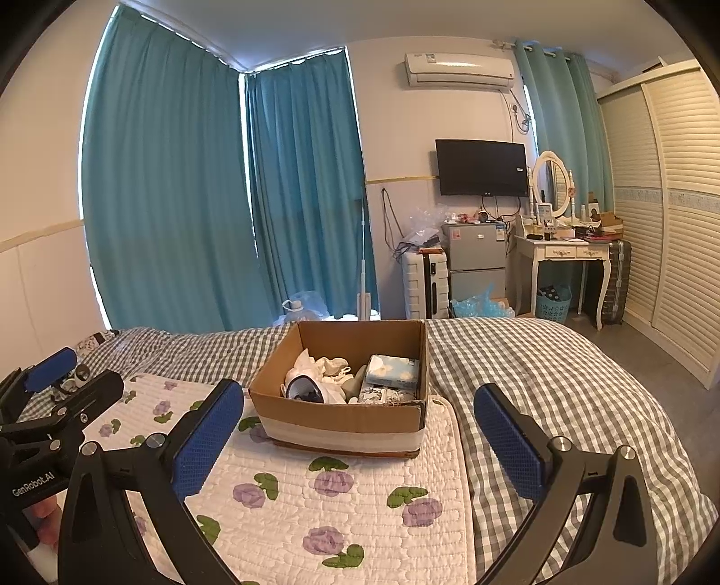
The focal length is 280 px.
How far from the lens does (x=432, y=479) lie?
28.6 centimetres

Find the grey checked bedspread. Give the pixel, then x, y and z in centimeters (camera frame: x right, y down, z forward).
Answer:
(553, 382), at (31.2, 12.9, 35.1)

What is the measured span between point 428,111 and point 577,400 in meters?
2.150

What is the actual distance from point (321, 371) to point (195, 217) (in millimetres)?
1474

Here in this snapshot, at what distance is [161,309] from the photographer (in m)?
1.154

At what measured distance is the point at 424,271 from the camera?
1.714 metres

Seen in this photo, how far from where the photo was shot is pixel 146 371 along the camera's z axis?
55.5 centimetres

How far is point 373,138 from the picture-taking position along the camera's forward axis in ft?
6.146

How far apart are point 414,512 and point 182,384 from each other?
0.518 meters

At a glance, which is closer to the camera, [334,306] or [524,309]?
[524,309]

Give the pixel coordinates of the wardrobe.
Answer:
(675, 216)

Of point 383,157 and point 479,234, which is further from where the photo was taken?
point 383,157

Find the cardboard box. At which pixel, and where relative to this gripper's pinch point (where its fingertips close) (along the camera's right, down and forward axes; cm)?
(346, 418), offset (-1.5, 9.3, 16.2)

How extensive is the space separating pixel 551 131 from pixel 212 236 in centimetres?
265.8

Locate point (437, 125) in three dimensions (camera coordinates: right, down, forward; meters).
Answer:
(0.594, -1.339, 1.737)

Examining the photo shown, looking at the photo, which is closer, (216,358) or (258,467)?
(258,467)

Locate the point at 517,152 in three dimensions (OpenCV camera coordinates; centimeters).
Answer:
(121.3, -114.2, 163.9)

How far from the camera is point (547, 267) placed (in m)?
1.817

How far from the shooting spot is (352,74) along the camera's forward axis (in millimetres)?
1700

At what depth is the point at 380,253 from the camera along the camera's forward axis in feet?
7.034
